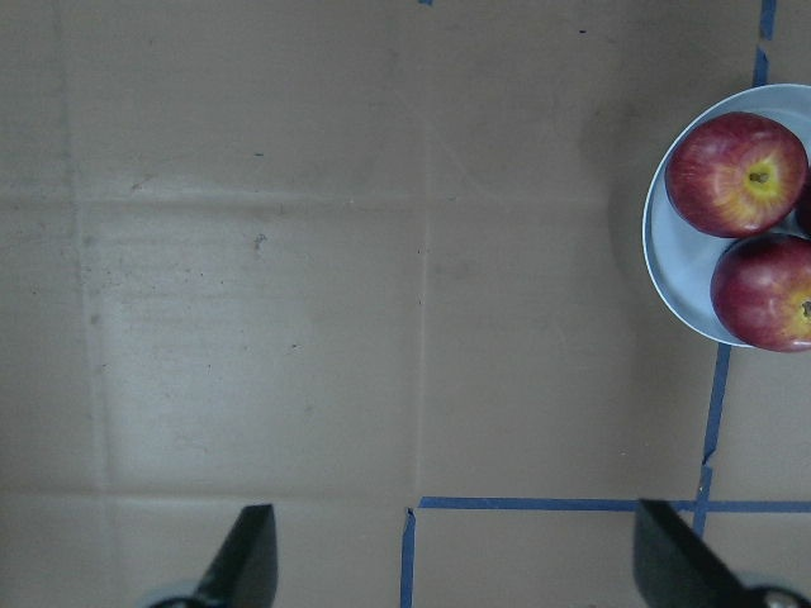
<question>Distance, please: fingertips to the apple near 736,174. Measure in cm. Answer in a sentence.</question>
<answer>From the end effector fingertips to the apple near 736,174 it is 30.1 cm.</answer>
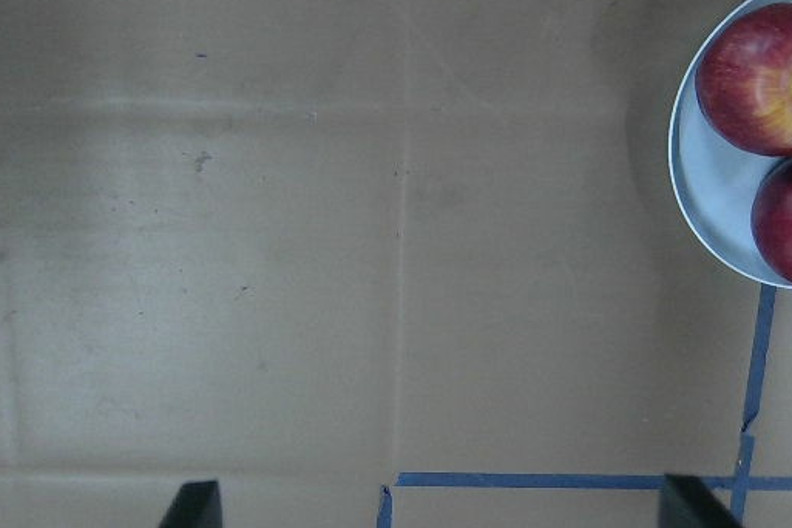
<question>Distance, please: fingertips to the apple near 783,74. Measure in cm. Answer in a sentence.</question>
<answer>From the end effector fingertips to the apple near 783,74 it is 30.1 cm.</answer>
